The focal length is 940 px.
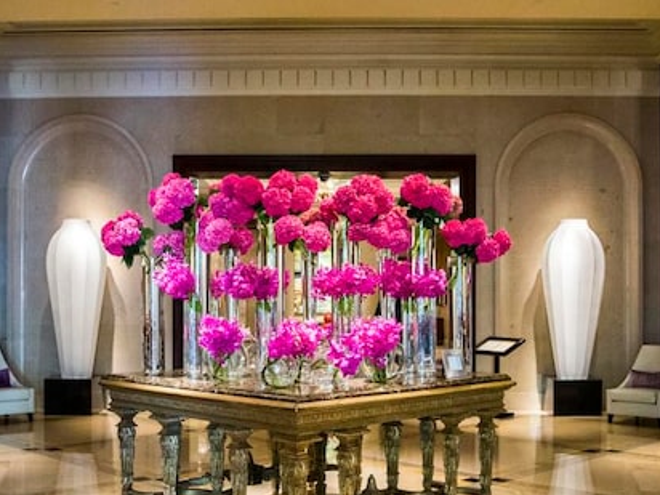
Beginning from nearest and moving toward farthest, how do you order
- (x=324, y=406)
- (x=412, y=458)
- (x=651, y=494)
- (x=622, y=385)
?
(x=324, y=406) → (x=651, y=494) → (x=412, y=458) → (x=622, y=385)

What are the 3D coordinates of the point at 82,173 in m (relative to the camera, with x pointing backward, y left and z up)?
(-10.72, 2.82, 0.83)

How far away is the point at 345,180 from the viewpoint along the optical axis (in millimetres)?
11916

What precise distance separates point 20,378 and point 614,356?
6.70 metres

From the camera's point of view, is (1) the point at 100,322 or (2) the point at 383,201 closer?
(2) the point at 383,201

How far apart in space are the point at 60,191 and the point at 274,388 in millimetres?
7108

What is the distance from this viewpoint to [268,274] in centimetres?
458

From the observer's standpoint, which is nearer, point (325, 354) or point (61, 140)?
point (325, 354)

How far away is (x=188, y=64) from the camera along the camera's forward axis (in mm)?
10676

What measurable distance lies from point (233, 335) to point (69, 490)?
2.17 meters

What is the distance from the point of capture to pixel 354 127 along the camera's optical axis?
34.9 feet

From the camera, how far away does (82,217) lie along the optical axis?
35.1 feet

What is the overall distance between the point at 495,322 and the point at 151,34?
4967 millimetres

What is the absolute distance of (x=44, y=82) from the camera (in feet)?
35.3

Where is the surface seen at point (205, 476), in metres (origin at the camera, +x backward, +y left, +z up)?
(-5.16, 0.69, -1.27)

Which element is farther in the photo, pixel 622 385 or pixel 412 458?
pixel 622 385

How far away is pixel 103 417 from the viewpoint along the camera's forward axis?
32.4ft

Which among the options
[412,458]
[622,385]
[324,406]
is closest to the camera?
[324,406]

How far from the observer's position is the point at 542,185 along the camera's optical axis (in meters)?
10.7

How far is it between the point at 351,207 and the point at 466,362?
1.17 m

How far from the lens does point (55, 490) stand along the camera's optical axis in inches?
234

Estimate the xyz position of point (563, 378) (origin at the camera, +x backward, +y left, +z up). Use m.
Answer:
(-10.11, -2.52, -1.43)

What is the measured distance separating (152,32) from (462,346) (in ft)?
21.8
